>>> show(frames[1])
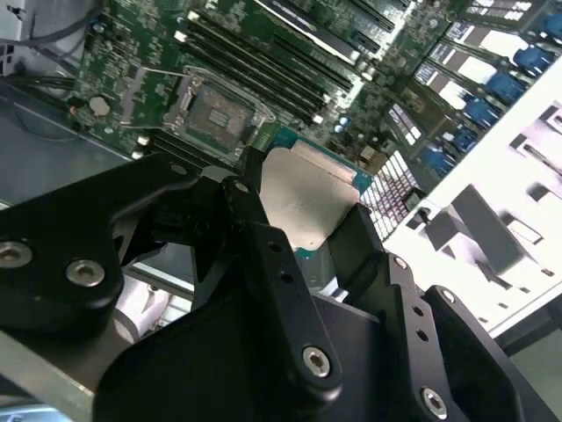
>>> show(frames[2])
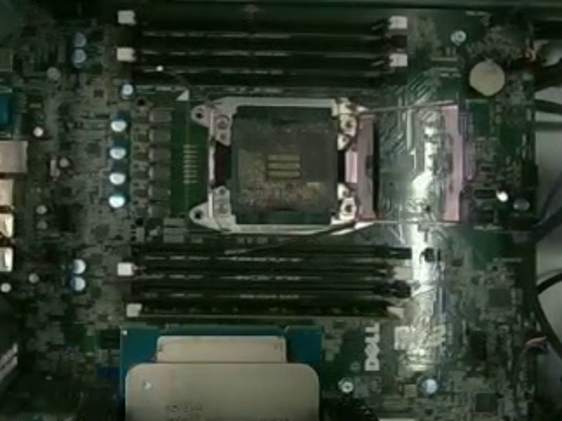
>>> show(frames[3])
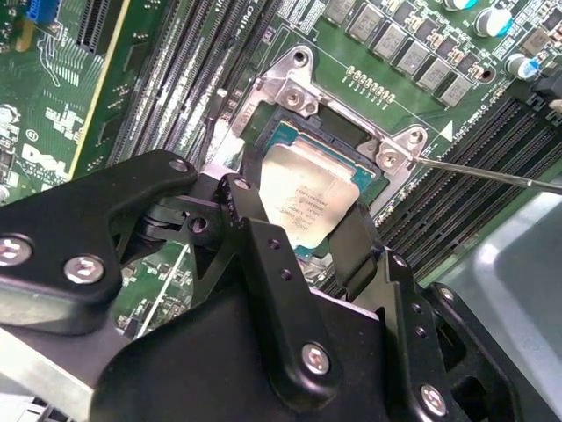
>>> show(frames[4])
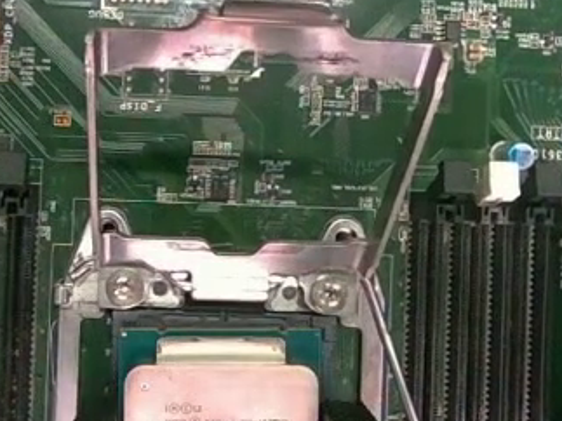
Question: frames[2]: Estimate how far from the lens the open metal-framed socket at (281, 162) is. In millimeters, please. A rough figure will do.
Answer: 387 mm

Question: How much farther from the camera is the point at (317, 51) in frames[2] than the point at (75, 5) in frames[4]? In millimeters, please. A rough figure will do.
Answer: 234 mm

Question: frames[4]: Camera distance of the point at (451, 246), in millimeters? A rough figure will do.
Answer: 173 mm

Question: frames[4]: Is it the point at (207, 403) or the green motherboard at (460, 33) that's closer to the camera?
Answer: the point at (207, 403)

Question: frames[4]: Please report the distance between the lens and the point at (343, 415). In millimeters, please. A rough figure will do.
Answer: 148 mm

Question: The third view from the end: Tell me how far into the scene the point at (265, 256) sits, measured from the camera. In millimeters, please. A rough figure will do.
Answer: 387 mm

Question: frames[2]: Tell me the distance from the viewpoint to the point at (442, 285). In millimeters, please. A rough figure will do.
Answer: 404 mm

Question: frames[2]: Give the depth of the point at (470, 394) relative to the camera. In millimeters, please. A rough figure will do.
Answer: 408 mm

